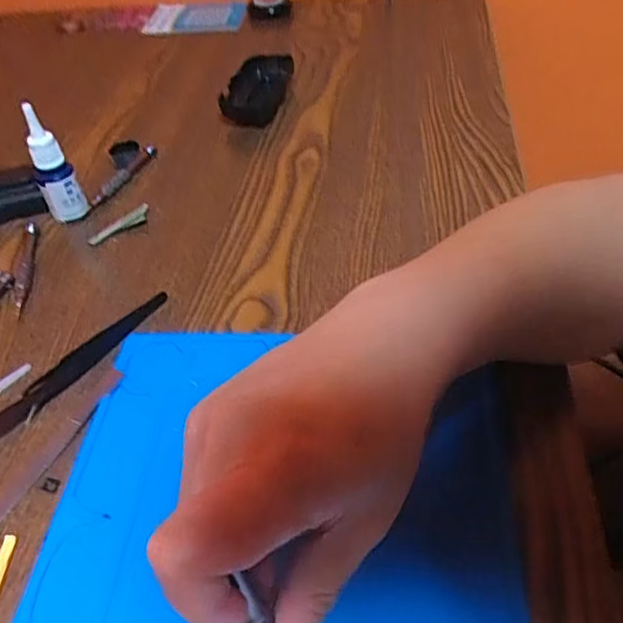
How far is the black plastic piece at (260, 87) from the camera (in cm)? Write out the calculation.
Edge pixels: (219, 94), (286, 93)
Physical size ~ 6.7 cm
Size in pixels = sqrt((286 - 219)**2 + (94 - 93)**2) = 67 px
Focal length ~ 620 px
Distance from the camera = focal length * physical size / size in pixels = 620 * 6.7 / 67 = 62.0 cm
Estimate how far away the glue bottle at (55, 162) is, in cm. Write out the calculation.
Edge pixels: (22, 103), (76, 221)
Physical size ~ 10.1 cm
Size in pixels = sqrt((76 - 22)**2 + (221 - 103)**2) = 130 px
Distance from the camera = focal length * physical size / size in pixels = 620 * 10.1 / 130 = 48.2 cm
